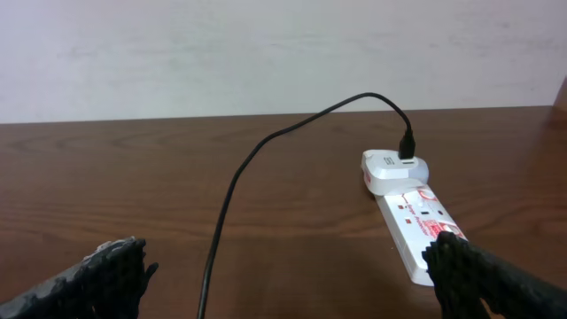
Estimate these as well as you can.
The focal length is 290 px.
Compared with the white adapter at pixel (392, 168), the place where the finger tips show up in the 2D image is lower.
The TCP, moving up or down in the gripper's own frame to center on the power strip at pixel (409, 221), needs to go 112 millimetres down.
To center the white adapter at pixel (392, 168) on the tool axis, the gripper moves 125 millimetres to the right and 74 millimetres down.
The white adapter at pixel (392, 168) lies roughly 262 millimetres from the fingertips.
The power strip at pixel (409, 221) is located 245 millimetres from the end effector's fingertips.
